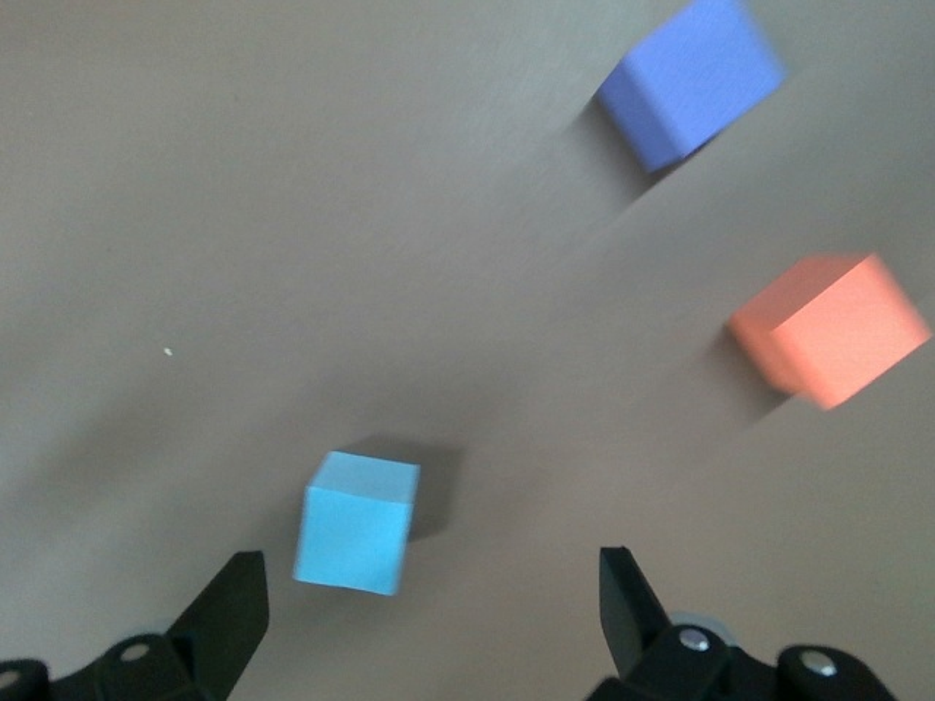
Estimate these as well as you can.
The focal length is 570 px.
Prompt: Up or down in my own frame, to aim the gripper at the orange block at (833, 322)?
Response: up

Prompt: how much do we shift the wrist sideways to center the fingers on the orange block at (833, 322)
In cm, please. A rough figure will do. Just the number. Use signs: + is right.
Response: 21

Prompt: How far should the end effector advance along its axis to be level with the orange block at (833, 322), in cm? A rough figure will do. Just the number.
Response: 15

